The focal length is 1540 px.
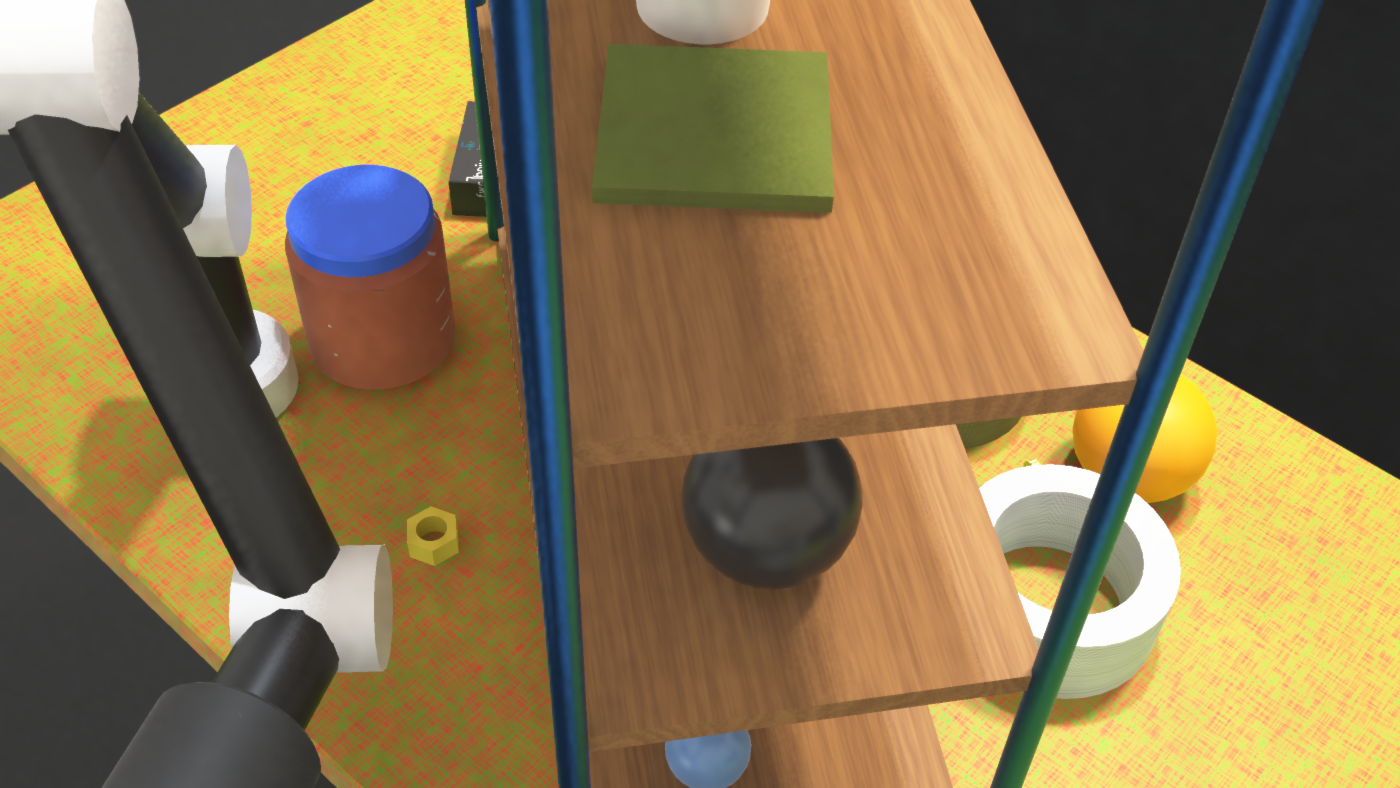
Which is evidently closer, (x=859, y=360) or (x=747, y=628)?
(x=859, y=360)

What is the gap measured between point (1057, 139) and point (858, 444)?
80.8 cm

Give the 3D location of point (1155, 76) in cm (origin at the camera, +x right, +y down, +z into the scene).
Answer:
(37.4, -26.1, 126.4)

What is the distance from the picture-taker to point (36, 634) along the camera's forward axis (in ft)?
5.692

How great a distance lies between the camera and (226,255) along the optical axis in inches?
30.85

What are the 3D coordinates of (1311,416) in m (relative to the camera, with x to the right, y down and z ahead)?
(0.536, 0.020, 1.350)

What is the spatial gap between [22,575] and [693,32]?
1.503m

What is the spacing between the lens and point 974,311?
468 millimetres

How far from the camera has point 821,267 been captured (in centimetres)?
47.9

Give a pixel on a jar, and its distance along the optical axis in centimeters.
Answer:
(370, 276), 82.6 centimeters

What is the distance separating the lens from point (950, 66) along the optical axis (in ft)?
1.806

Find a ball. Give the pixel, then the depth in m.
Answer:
[773,510], 0.548 m

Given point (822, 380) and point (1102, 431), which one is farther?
point (1102, 431)

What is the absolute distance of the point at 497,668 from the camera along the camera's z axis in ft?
2.529

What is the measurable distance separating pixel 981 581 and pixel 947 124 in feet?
0.599

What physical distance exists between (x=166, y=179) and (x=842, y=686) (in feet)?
1.263

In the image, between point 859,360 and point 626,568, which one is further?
point 626,568

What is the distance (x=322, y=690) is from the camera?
2.135 feet

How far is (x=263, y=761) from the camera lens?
0.593m
